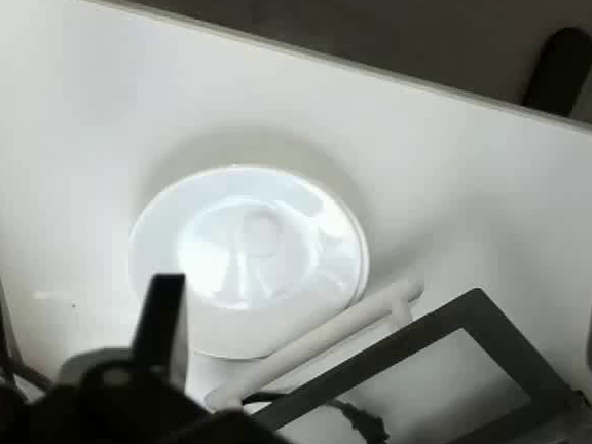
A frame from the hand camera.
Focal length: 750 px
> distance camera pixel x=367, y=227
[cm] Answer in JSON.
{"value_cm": 55.4}
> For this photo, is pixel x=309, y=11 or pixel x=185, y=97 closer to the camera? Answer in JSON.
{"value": "pixel x=185, y=97"}
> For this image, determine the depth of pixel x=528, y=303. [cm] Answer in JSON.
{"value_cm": 59.2}
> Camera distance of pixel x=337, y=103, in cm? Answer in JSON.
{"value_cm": 50.5}
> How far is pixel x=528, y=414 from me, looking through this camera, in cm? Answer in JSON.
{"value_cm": 58.4}
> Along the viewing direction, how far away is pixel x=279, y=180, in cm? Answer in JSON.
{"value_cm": 51.6}
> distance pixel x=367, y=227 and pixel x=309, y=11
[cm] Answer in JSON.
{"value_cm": 77.7}
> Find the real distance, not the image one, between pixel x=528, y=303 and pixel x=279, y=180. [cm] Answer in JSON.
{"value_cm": 22.4}
